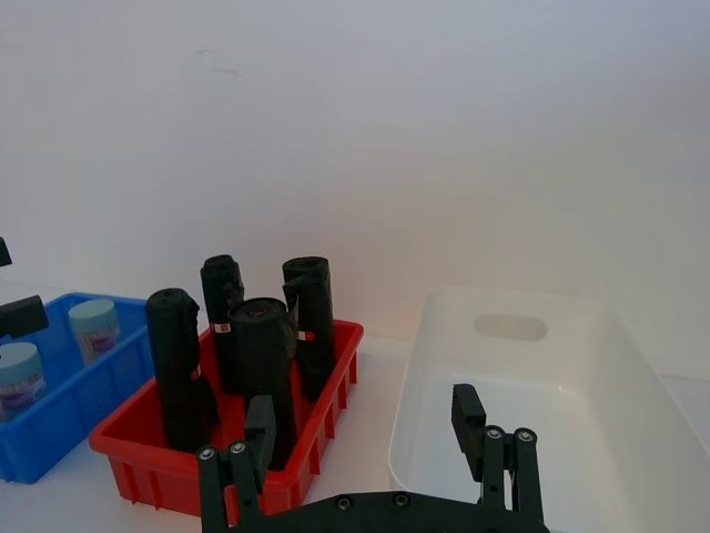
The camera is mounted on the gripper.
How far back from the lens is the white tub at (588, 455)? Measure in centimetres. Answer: The camera is 40.3 cm from the white tub at (588, 455).
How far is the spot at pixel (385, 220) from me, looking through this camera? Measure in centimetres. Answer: Roughly 55.8 cm.
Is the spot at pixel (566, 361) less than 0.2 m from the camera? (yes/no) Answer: No
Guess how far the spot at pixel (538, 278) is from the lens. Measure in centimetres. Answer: Looks like 53.0 cm.
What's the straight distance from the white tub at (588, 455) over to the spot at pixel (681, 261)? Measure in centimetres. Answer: Looks like 24.1 cm.
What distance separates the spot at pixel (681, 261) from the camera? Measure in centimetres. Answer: 47.5 cm, roughly.
